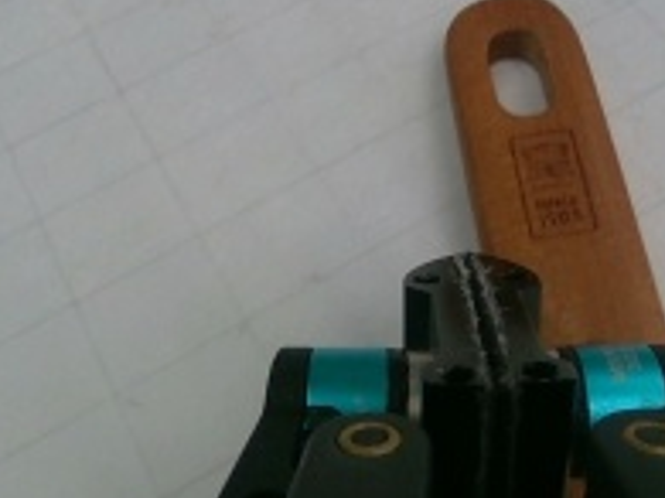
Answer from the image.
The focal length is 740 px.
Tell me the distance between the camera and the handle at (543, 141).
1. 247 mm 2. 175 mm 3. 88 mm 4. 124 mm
4
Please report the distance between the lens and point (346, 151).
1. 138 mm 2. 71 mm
1
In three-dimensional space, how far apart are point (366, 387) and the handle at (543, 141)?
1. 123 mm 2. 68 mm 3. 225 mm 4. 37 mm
2
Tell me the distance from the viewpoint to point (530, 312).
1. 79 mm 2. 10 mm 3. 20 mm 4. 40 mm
1
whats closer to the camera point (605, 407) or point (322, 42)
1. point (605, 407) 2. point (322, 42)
1
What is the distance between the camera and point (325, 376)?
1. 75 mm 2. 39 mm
1
